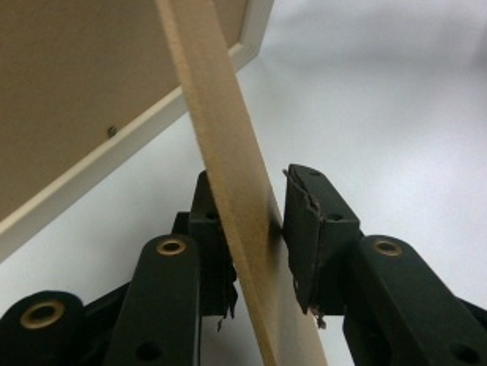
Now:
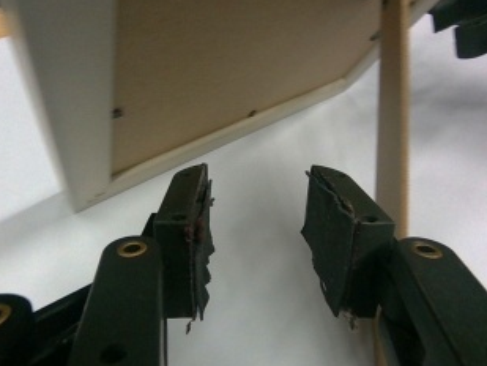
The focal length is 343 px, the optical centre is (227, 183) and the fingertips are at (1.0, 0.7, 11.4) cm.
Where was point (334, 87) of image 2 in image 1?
[235, 56]
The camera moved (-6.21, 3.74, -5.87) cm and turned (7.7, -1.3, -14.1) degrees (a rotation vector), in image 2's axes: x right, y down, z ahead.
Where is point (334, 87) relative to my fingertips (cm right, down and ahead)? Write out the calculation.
Match in image 1: (235, 56)
Lens distortion: small
Without the rotation = (235, 56) rotated by (-7.7, 1.3, 14.1) degrees = (266, 112)
Parallax in x = 266 - 334 = -68 px
Pixels from centre = 266 - 227 = 39 px
Depth = (focal length × move right - pixels from centre × move ahead) / parallax = (343 × (-6.21) - 39 × (-5.87)) / (-68) = (-2130.03 - (-228.93)) / (-68) = -1901.1 / (-68) = 28.0 cm
Right of the camera = (x - centre x) × depth / focal length = (334 - 227) × 28.0 / 343 = 8.7 cm
Down from the camera = (y - centre y) × depth / focal length = (87 - 183) × 28.0 / 343 = -7.8 cm
Offset = (right, down, depth) - fingertips = (8.7, -7.8, 28.0) - (1.0, 0.7, 11.4) = (7.7, -8.5, 16.6) cm
Between the fingers? no
